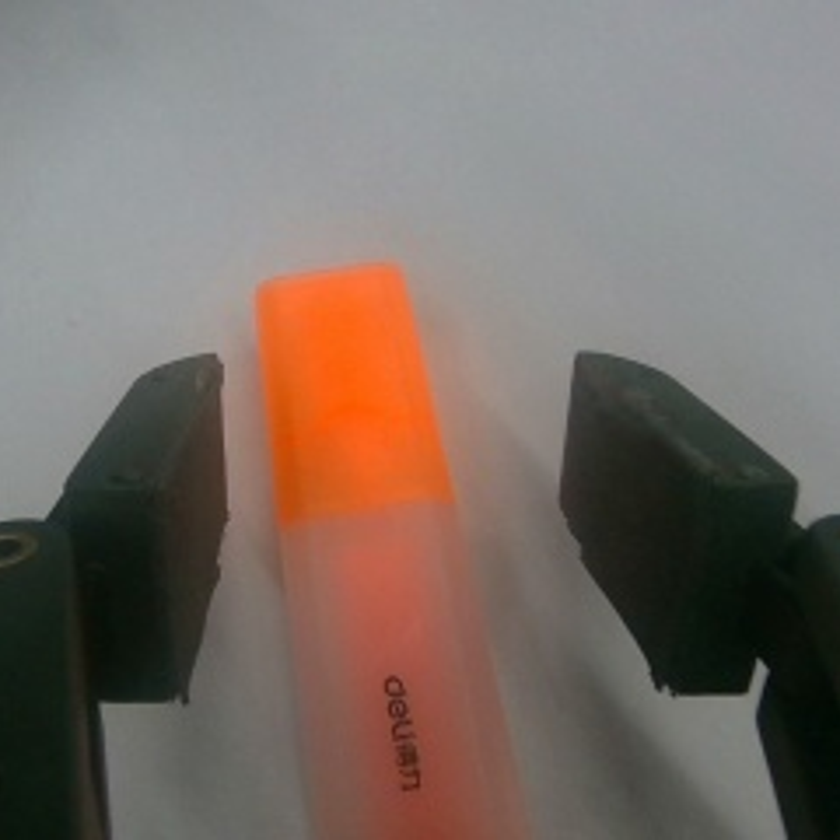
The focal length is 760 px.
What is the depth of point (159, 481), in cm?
7.1
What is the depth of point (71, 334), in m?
0.13
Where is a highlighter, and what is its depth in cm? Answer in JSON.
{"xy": [372, 526], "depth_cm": 9.9}
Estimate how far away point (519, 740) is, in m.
0.10
